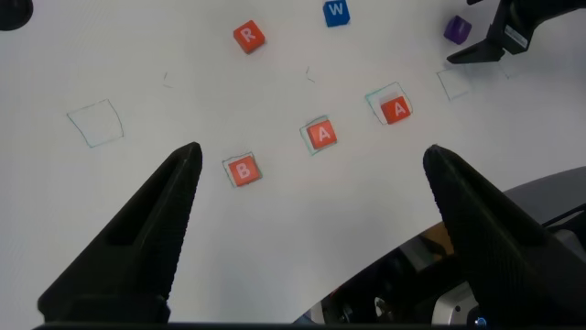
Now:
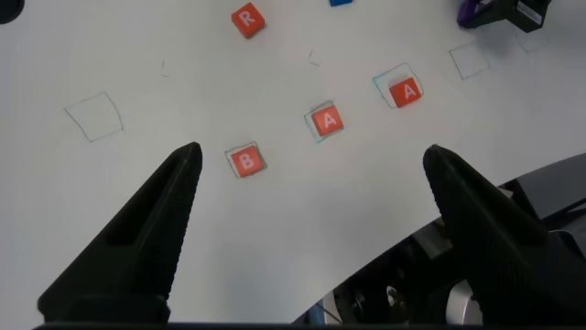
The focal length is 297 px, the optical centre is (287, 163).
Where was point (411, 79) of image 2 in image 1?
[401, 97]
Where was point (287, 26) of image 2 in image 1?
[286, 43]
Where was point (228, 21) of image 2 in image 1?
[230, 37]
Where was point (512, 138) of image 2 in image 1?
[494, 156]
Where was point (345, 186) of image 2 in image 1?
[337, 197]
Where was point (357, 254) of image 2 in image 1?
[347, 264]
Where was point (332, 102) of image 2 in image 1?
[327, 116]
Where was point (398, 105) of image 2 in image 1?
[389, 122]
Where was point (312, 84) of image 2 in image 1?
[308, 99]
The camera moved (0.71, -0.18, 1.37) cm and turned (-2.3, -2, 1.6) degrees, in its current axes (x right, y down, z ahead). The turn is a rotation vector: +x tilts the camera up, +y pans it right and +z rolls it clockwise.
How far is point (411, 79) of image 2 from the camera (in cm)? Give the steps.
Same point in image 1: (401, 97)
Lens distortion: small
Without the rotation = (401, 97) rotated by (2.3, 2, -1.6) degrees = (412, 80)
Shift in x = 412 - 411 = 1 px, too small to triangulate
Depth by eye ≈ 38.8 cm
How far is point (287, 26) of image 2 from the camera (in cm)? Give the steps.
Same point in image 1: (286, 43)
Lens distortion: small
Without the rotation = (286, 43) rotated by (2.3, 2, -1.6) degrees = (293, 29)
Shift in x = 293 - 287 = 6 px, too small to triangulate
Depth by eye ≈ 38.2 cm
